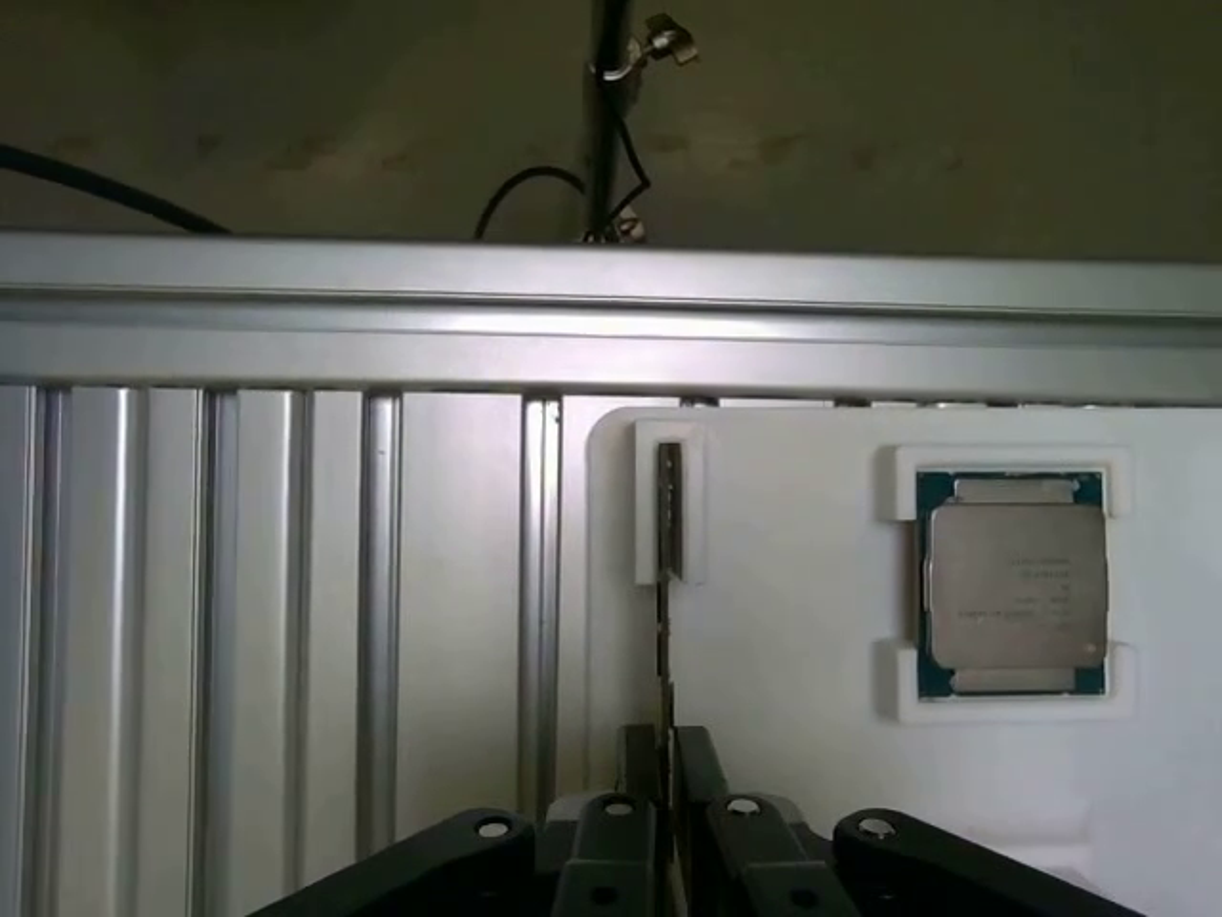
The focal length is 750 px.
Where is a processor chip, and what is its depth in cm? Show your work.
Position in the image: (1012, 545)
Endpoints: (1012, 474), (1012, 692)
Size in pixels = 692 - 474 = 218 px
Physical size ~ 5.1 cm
Depth = focal length * physical size / size in pixels = 750 * 5.1 / 218 = 17.5 cm
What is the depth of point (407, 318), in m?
0.190
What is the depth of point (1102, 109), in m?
1.109
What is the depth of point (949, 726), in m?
0.183
